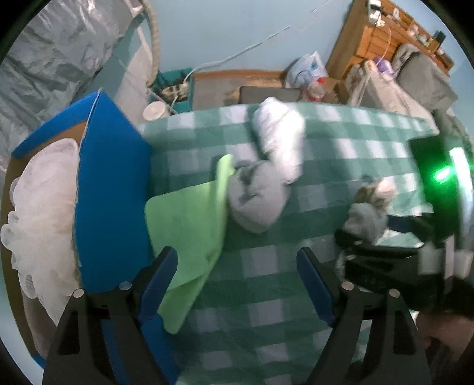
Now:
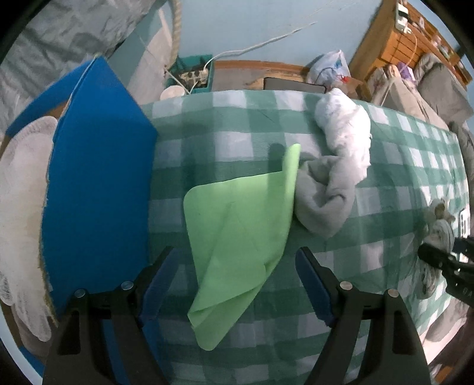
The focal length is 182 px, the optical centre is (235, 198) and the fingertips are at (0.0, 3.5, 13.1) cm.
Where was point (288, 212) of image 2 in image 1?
[220, 213]
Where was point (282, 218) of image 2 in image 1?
[216, 218]
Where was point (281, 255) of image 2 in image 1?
[221, 249]
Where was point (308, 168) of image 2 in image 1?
[241, 173]
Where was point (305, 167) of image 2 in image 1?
[238, 173]
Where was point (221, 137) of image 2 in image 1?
[173, 155]
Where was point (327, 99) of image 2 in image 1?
[260, 109]
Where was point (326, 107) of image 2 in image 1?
[259, 117]
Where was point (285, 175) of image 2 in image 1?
[216, 182]
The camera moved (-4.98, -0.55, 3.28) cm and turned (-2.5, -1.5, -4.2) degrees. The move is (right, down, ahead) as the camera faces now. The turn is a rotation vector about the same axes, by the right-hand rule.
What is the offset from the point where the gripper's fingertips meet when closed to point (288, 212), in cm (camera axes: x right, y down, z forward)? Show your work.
Match in image 1: (220, 213)
Lens distortion: small
Without the rotation = (220, 213) rotated by (2.5, 1.5, 4.2) degrees = (224, 204)
Parallax in x = 224 - 288 = -64 px
Pixels from centre = 224 - 235 = -11 px
Depth = (focal length * move right - pixels from centre * move ahead) / parallax = (182 * (-4.98) - (-11) * 3.28) / (-64) = (-906.36 - (-36.08)) / (-64) = -870.28 / (-64) = 13.6 cm
Right of the camera = (x - centre x) * depth / focal length = (288 - 235) * 13.6 / 182 = 4.0 cm
Down from the camera = (y - centre y) * depth / focal length = (212 - 198) * 13.6 / 182 = 1.0 cm
From the fingertips = (right, down, depth) - fingertips = (4.0, 1.0, 13.6) - (0.0, 3.5, 13.1) = (4.0, -2.5, 0.5) cm
Between the fingers? no
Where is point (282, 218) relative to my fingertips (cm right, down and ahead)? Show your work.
Match in image 1: (216, 218)
Lens distortion: small
Without the rotation = (216, 218) rotated by (2.5, 1.5, 4.2) degrees = (220, 209)
Parallax in x = 220 - 282 = -62 px
Pixels from centre = 220 - 235 = -15 px
Depth = (focal length * move right - pixels from centre * move ahead) / parallax = (182 * (-4.98) - (-15) * 3.28) / (-62) = (-906.36 - (-49.2)) / (-62) = -857.16 / (-62) = 13.8 cm
Right of the camera = (x - centre x) * depth / focal length = (282 - 235) * 13.8 / 182 = 3.6 cm
Down from the camera = (y - centre y) * depth / focal length = (218 - 198) * 13.8 / 182 = 1.5 cm
From the fingertips = (right, down, depth) - fingertips = (3.6, 1.5, 13.8) - (0.0, 3.5, 13.1) = (3.6, -2.0, 0.7) cm
Between the fingers? maybe
